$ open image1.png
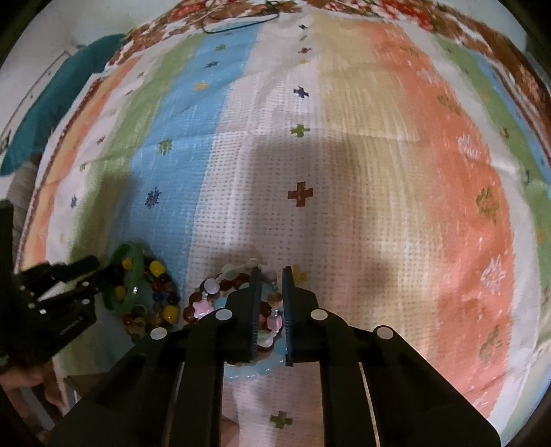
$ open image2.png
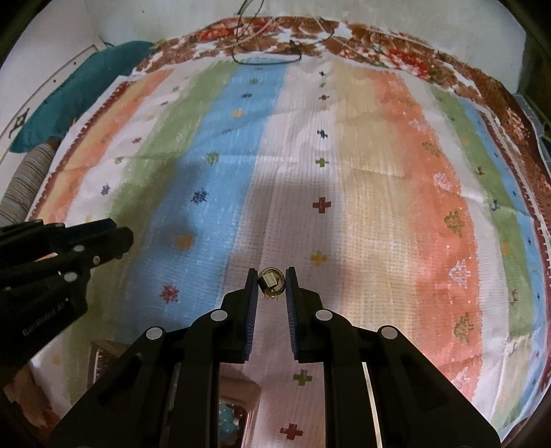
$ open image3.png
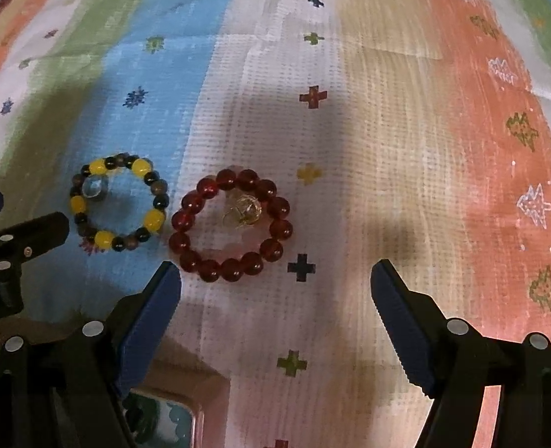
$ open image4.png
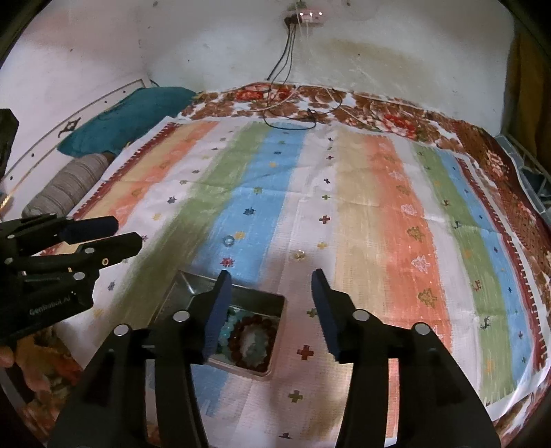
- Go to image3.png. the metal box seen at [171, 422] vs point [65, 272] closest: the metal box seen at [171, 422]
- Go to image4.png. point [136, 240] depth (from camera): 134 mm
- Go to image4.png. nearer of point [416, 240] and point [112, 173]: point [416, 240]
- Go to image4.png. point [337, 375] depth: 198 mm
